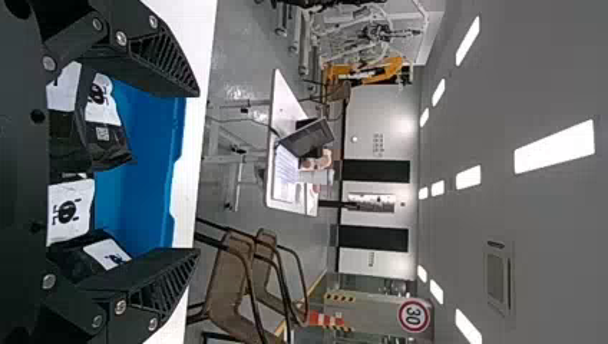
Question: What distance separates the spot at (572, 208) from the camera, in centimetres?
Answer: 256.9

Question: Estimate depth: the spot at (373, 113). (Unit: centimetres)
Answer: 902.7

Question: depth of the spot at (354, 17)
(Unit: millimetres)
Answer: 5130

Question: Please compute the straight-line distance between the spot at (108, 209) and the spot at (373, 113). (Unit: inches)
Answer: 355.6

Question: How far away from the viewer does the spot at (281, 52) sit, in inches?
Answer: 148.9

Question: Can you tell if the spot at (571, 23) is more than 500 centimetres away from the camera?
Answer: no

